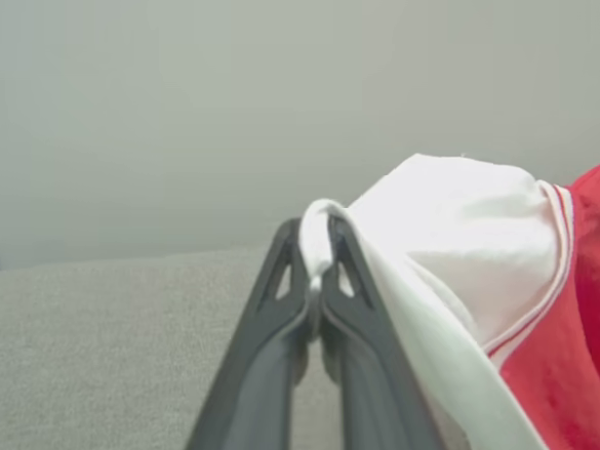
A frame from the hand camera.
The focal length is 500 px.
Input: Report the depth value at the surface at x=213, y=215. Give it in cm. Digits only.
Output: 73.9
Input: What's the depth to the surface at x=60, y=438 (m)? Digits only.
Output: 0.316
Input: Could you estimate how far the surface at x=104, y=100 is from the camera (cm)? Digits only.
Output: 61.7
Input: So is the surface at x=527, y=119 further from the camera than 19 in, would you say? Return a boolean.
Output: true
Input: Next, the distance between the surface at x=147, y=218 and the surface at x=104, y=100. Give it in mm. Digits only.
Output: 182
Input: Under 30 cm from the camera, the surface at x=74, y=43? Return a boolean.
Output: false
